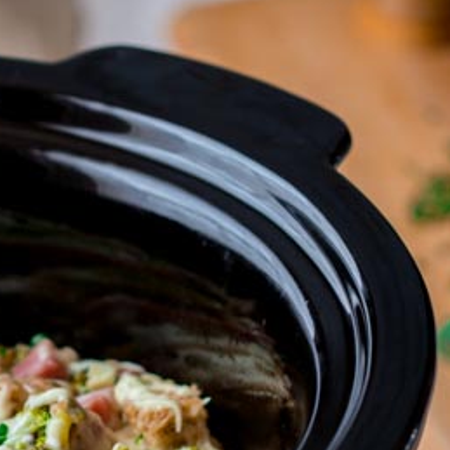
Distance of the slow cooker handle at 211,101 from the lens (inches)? approx. 39.2 inches
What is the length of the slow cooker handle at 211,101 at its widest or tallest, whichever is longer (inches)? approx. 4.2 inches
